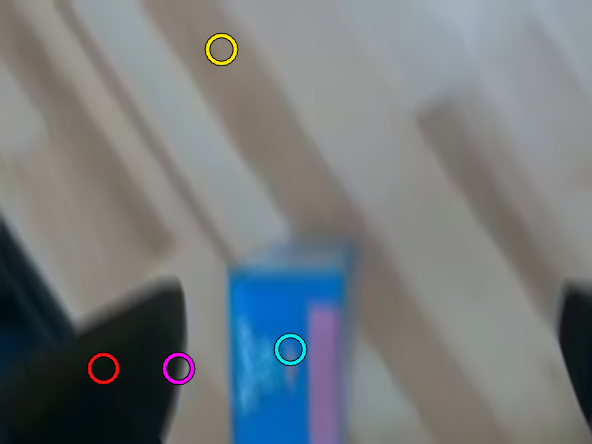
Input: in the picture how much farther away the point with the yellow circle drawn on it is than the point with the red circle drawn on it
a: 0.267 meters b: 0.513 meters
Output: a
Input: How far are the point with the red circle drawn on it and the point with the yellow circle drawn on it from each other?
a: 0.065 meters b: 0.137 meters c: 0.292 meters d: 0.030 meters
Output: c
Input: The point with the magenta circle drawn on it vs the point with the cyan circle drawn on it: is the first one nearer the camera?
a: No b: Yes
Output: b
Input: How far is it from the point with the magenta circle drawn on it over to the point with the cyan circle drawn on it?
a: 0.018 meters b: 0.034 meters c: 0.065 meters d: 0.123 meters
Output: d
